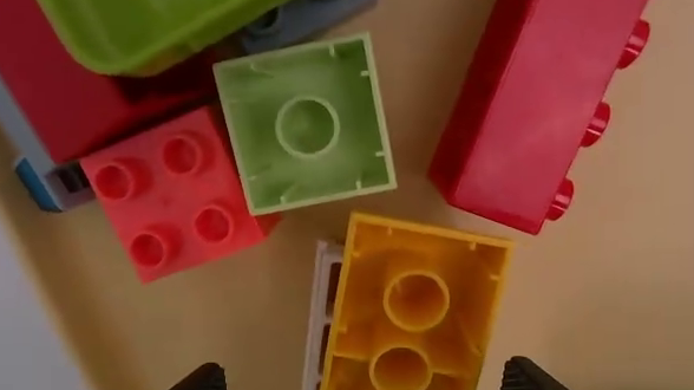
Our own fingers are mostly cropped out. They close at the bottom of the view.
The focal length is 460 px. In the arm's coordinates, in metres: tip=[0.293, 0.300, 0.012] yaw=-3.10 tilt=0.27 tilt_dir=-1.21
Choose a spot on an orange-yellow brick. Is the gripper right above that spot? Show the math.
Orange-yellow brick: at (400, 374)
Going straight down, the gripper lands at: (367, 374)
Gap right in the picture ≈ 0.007 m
Gap up in the picture ≈ -0.001 m
Picture right, in the arm's axes = (cos(yaw), sin(yaw)) = (cos(-3.10), sin(-3.10)) = (-0.999, -0.042)
Picture up, in the arm's axes = (-sin(yaw), cos(yaw)) = (0.042, -0.999)
Move = gap right × picture right + gap up × picture up = 0.007 × (-0.999, -0.042) + (-0.001) × (0.042, -0.999) = (-0.007, 0.001) m
Target = tip + move = (0.293, 0.300) + (-0.007, 0.001) = (0.286, 0.301) m
Length of the move = √((-0.007)² + 0.001²) = 0.007 m
Lined up (within 0.02 m)? 0.007 < 0.02, so yes
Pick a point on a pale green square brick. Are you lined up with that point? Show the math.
Pale green square brick: at (307, 123)
Going straight down, the gripper lands at: (367, 374)
Gap right in the picture ≈ -0.014 m
Gap up in the picture ≈ 0.053 m
Picture right, in the arm's axes = (cos(yaw), sin(yaw)) = (cos(-3.10), sin(-3.10)) = (-0.999, -0.042)
Picture up, in the arm's axes = (-sin(yaw), cos(yaw)) = (0.042, -0.999)
Move = gap right × picture right + gap up × picture up = -0.014 × (-0.999, -0.042) + 0.053 × (0.042, -0.999) = (0.016, -0.052) m
Target = tip + move = (0.293, 0.300) + (0.016, -0.052) = (0.309, 0.248) m
Length of the move = √(0.016² + (-0.052)²) = 0.054 m
Lined up (within 0.02 m)? 0.054 ≥ 0.02, so no
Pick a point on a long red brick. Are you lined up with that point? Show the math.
Long red brick: at (542, 72)
Going straight down, the gripper lands at: (367, 374)
Gap right in the picture ≈ 0.033 m
Gap up in the picture ≈ 0.062 m
Picture right, in the arm's axes = (cos(yaw), sin(yaw)) = (cos(-3.10), sin(-3.10)) = (-0.999, -0.042)
Picture up, in the arm's axes = (-sin(yaw), cos(yaw)) = (0.042, -0.999)
Move = gap right × picture right + gap up × picture up = 0.033 × (-0.999, -0.042) + 0.062 × (0.042, -0.999) = (-0.030, -0.063) m
Target = tip + move = (0.293, 0.300) + (-0.030, -0.063) = (0.263, 0.237) m
Length of the move = √((-0.030)² + (-0.063)²) = 0.070 m
Lined up (within 0.02 m)? 0.070 ≥ 0.02, so no
